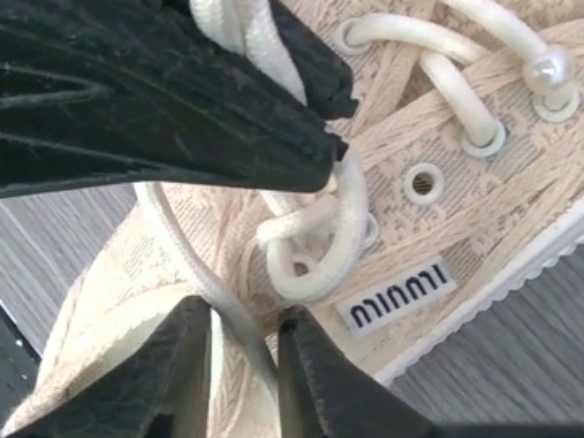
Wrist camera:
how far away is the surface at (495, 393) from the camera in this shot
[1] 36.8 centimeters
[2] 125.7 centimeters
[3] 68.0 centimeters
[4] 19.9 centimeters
[4]
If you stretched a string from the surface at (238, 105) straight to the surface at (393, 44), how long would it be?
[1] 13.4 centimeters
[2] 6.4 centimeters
[2]
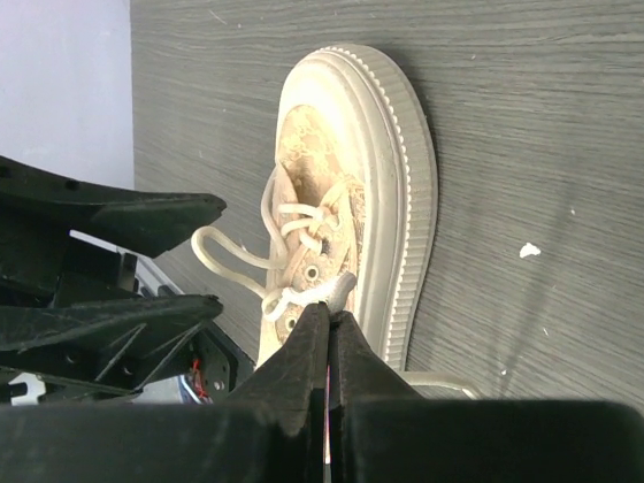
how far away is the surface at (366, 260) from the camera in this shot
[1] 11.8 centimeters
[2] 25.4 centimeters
[2]
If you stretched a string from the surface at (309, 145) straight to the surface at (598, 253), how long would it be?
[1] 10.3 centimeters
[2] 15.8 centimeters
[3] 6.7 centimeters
[2]
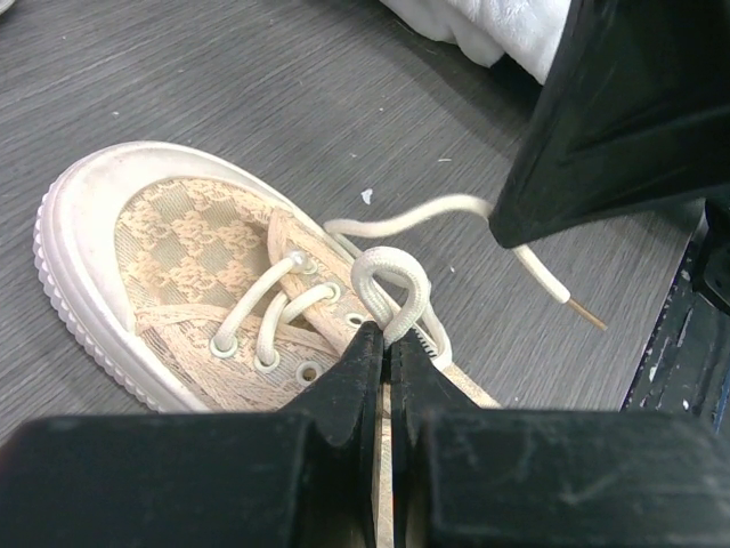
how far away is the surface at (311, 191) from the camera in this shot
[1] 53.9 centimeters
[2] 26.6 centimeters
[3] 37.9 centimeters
[2]
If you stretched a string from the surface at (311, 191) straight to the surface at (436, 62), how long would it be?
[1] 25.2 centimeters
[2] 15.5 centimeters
[2]
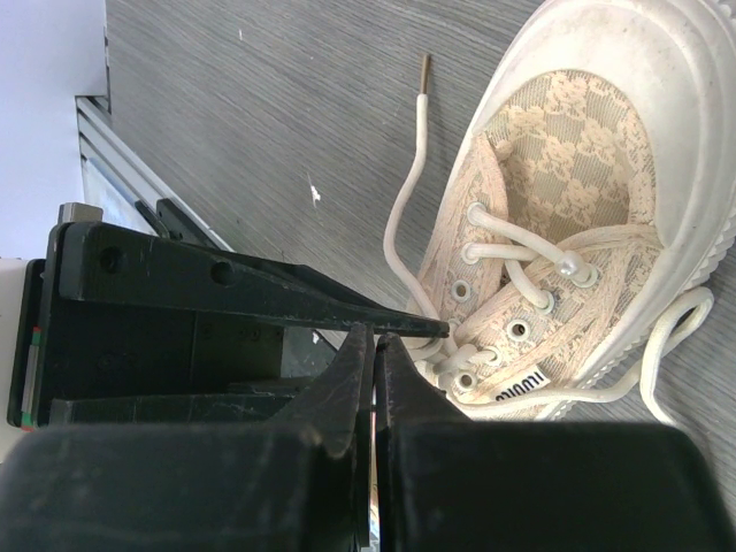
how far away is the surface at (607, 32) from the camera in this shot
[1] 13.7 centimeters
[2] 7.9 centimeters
[1]
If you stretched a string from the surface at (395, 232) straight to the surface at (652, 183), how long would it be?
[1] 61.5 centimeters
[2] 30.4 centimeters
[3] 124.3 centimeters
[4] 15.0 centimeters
[4]
